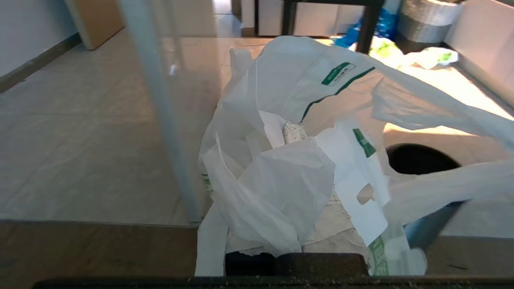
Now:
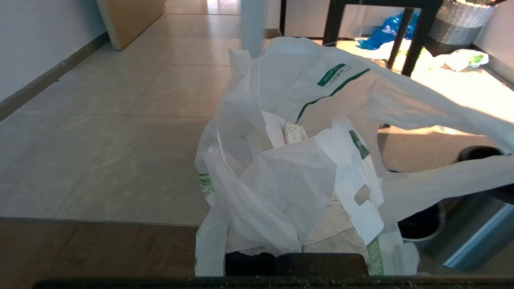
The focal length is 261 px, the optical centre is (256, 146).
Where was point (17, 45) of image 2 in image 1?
out of view
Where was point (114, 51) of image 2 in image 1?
[87, 51]
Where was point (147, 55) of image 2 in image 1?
[118, 55]
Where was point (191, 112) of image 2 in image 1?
[152, 111]
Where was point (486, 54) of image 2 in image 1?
[455, 52]
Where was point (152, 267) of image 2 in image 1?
[85, 266]
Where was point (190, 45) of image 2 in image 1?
[164, 44]
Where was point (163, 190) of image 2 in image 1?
[110, 189]
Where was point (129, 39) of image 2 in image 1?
[103, 39]
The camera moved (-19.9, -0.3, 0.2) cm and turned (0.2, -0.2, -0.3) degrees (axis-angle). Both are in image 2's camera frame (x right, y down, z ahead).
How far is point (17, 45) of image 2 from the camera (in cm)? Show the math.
In image 1: out of view, so can't triangulate
Estimated depth ≈ 136.8 cm
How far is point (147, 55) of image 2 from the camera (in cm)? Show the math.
In image 1: (118, 55)
Lens distortion: small
With the camera's turn undone = (118, 55) rotated by (-0.2, 0.2, 0.3) degrees = (120, 55)
Disparity in x = 120 − 147 = -27 px
Pixels from centre = 120 − 256 = -136 px
Depth = (focal length × move right − pixels from centre × move ahead) ÷ disparity = (261 × (-19.9) − (-136) × 0.2) ÷ (-27) = (-5193.9 − (-27.2)) ÷ (-27) = -5166.7 ÷ (-27) = 191.4 cm
